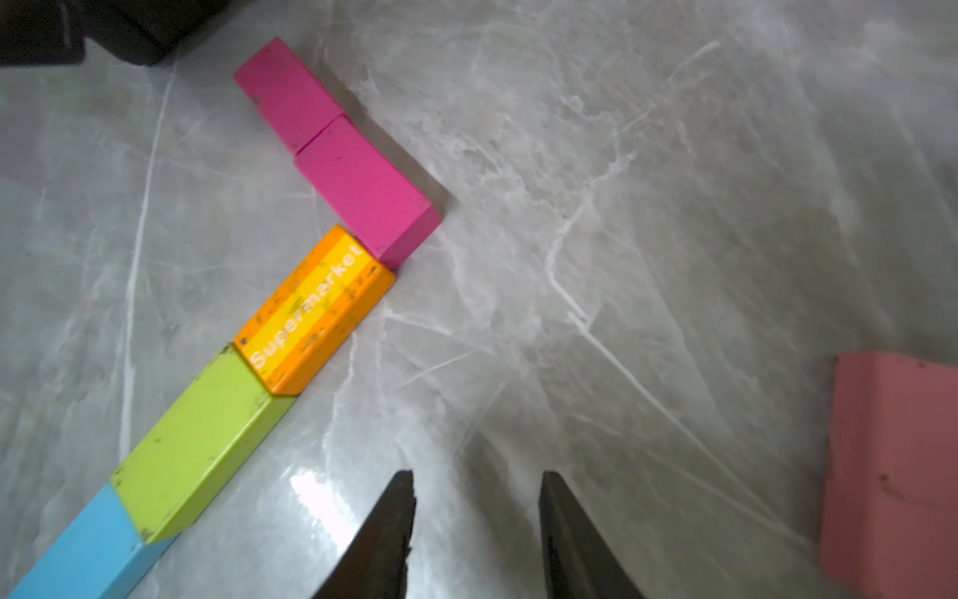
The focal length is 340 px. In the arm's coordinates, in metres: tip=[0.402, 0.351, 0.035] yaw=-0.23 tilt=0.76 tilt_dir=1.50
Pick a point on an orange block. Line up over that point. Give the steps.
Orange block: pixel (311, 311)
Where the gripper would land: (487, 475)
Gap right in the image ≈ -0.064 m
Gap up in the image ≈ 0.052 m
Image right, in the arm's axes = (cos(yaw), sin(yaw)) = (cos(-0.23), sin(-0.23)) = (0.974, -0.228)
Image up, in the arm's axes = (-sin(yaw), cos(yaw)) = (0.228, 0.974)
Move = gap right * image right + gap up * image up = -0.064 * (0.974, -0.228) + 0.052 * (0.228, 0.974) = (-0.050, 0.065) m
Goal = tip + move = (0.402, 0.351) + (-0.050, 0.065) = (0.352, 0.416) m
Length of the move = sqrt((-0.050)^2 + 0.065^2) = 0.082 m
Lined up already (within 0.02 m)? 0.082 >= 0.02, so no
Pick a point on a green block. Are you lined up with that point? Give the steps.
Green block: pixel (202, 441)
Where the gripper would land: (487, 475)
Gap right in the image ≈ -0.100 m
Gap up in the image ≈ 0.009 m
Image right, in the arm's axes = (cos(yaw), sin(yaw)) = (cos(-0.23), sin(-0.23)) = (0.974, -0.228)
Image up, in the arm's axes = (-sin(yaw), cos(yaw)) = (0.228, 0.974)
Move = gap right * image right + gap up * image up = -0.100 * (0.974, -0.228) + 0.009 * (0.228, 0.974) = (-0.095, 0.032) m
Goal = tip + move = (0.402, 0.351) + (-0.095, 0.032) = (0.307, 0.383) m
Length of the move = sqrt((-0.095)^2 + 0.032^2) = 0.100 m
Lined up (within 0.02 m)? 0.100 >= 0.02, so no
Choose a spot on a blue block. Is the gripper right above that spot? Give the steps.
Blue block: pixel (78, 549)
Where the gripper would land: (487, 475)
Gap right in the image ≈ -0.143 m
Gap up in the image ≈ -0.025 m
Image right, in the arm's axes = (cos(yaw), sin(yaw)) = (cos(-0.23), sin(-0.23)) = (0.974, -0.228)
Image up, in the arm's axes = (-sin(yaw), cos(yaw)) = (0.228, 0.974)
Move = gap right * image right + gap up * image up = -0.143 * (0.974, -0.228) + (-0.025) * (0.228, 0.974) = (-0.145, 0.008) m
Goal = tip + move = (0.402, 0.351) + (-0.145, 0.008) = (0.257, 0.359) m
Length of the move = sqrt((-0.145)^2 + 0.008^2) = 0.145 m
Lined up (within 0.02 m)? 0.145 >= 0.02, so no
